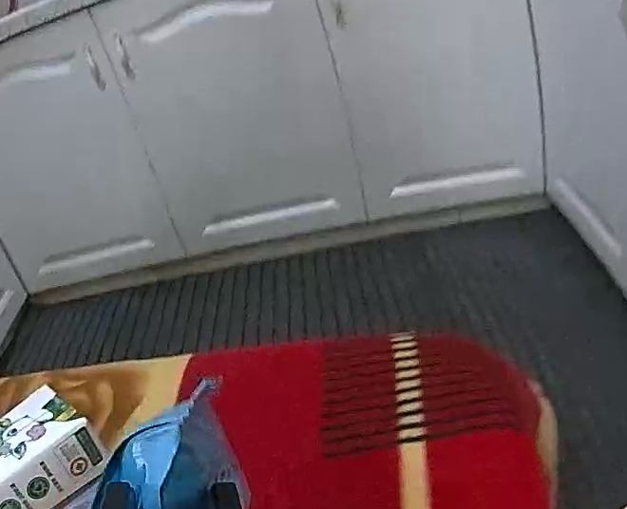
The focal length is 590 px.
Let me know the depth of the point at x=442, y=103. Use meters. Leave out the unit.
1.249
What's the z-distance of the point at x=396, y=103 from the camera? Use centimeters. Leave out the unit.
124.4
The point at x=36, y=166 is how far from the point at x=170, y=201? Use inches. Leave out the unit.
12.8
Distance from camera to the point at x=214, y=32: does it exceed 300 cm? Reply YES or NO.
NO.
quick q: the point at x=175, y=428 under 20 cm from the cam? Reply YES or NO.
YES.
